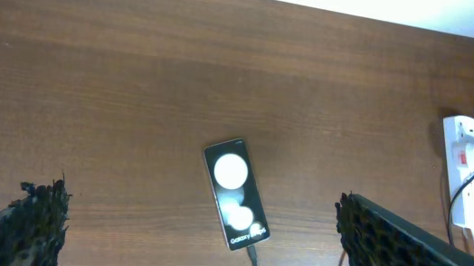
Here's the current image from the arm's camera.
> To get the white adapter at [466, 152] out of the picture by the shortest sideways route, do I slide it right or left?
Right
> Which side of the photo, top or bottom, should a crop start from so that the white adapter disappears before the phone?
Top
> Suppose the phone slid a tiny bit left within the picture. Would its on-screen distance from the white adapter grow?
Yes
